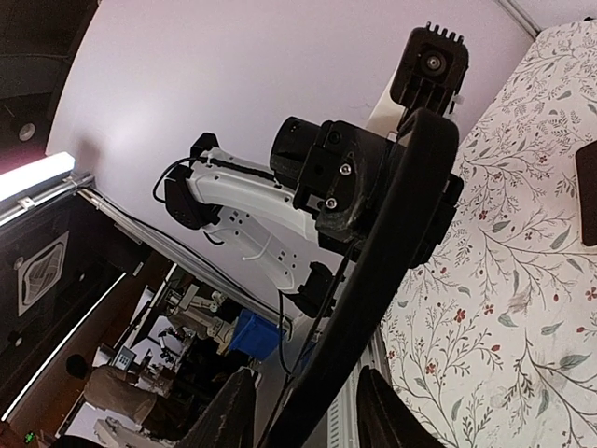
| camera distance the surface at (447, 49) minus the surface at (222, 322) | -127 cm |
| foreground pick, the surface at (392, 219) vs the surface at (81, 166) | The surface at (392, 219) |
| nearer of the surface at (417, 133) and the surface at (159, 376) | The surface at (417, 133) |
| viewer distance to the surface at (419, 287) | 48 cm |
